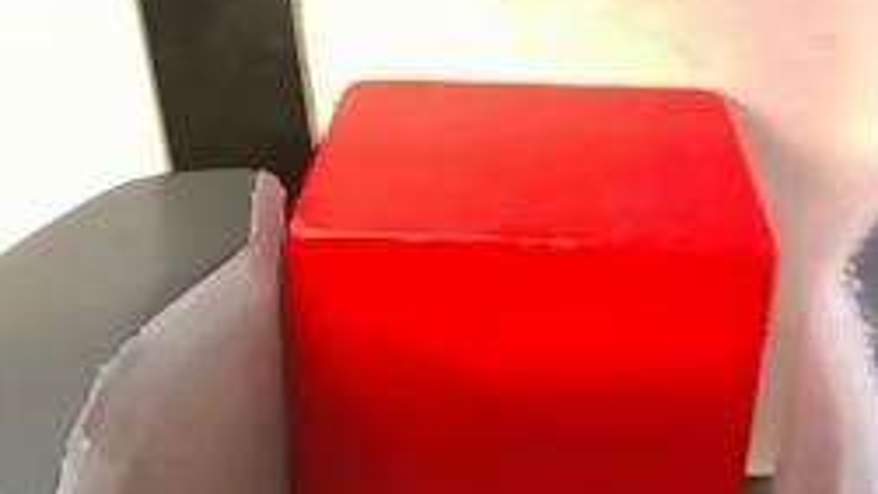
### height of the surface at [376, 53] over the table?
Around 0.0 inches.

